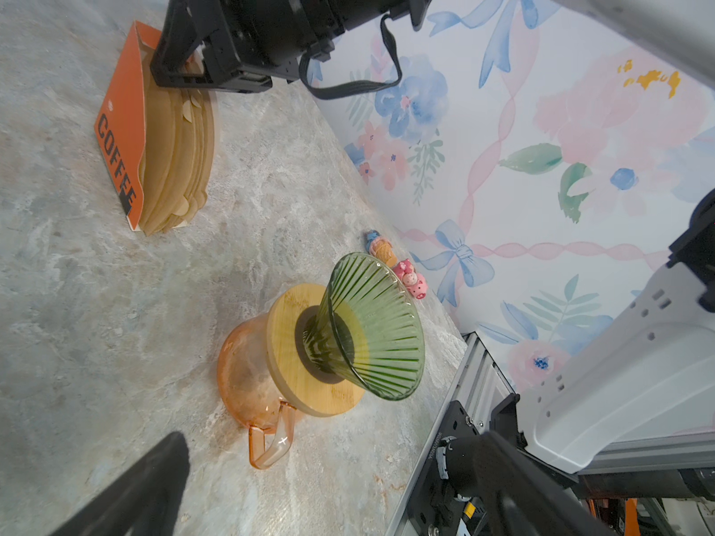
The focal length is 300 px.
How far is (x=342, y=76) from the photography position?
674 millimetres

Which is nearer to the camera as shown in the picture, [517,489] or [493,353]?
[517,489]

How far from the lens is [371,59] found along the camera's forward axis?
0.633 meters

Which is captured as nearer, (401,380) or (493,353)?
(401,380)

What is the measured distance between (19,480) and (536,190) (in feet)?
2.246

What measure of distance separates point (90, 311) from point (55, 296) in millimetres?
24

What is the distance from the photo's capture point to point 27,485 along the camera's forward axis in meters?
0.161

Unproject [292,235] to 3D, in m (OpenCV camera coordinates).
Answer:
(-0.092, -0.042, 0.418)

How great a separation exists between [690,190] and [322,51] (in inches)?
21.63

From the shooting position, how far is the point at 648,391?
10.21 inches

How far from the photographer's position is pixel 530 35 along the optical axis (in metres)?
0.498

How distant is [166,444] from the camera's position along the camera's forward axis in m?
0.081

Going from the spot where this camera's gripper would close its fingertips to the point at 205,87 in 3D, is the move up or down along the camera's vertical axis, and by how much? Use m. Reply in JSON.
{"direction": "up", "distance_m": 0.179}

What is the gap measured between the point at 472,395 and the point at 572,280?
259 millimetres

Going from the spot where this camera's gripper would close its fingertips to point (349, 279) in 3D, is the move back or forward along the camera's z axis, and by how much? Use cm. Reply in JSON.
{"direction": "forward", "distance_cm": 13.3}

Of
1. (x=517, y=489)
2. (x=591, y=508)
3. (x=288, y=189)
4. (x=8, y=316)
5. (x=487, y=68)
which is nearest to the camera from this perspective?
(x=517, y=489)

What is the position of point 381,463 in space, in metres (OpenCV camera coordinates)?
(0.027, 0.212, 0.347)

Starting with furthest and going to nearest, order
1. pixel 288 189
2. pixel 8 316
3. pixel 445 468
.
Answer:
pixel 288 189 → pixel 445 468 → pixel 8 316

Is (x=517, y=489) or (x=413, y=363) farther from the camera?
(x=413, y=363)

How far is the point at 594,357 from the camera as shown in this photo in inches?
10.96

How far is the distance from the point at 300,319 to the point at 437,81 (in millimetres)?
540

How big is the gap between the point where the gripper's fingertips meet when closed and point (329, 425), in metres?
0.255

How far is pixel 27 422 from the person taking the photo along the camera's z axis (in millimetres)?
172

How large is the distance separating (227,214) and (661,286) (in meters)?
0.408

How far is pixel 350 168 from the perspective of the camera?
62.7cm

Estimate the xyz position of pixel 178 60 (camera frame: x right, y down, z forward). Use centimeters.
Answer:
(-14.0, -15.2, 22.7)

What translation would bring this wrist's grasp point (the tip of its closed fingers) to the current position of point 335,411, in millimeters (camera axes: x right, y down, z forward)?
(-9, 45, 124)
